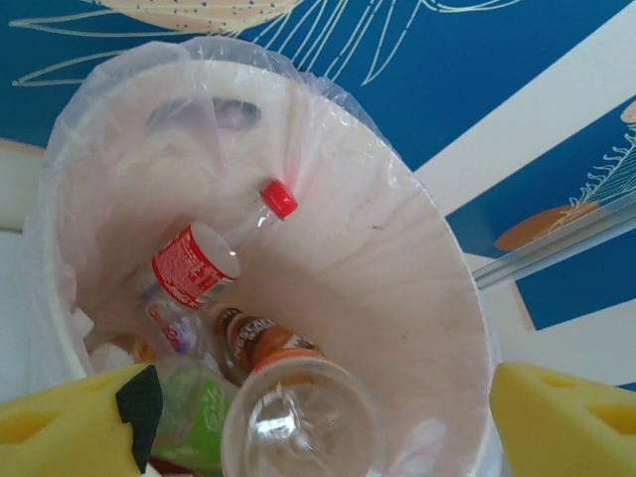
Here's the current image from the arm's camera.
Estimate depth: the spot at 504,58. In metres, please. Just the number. 0.316
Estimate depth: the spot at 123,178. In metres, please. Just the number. 0.228
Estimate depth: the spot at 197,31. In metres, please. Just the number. 0.254
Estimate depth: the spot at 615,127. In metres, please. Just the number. 0.428
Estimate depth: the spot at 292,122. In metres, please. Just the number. 0.287
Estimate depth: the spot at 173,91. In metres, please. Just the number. 0.211
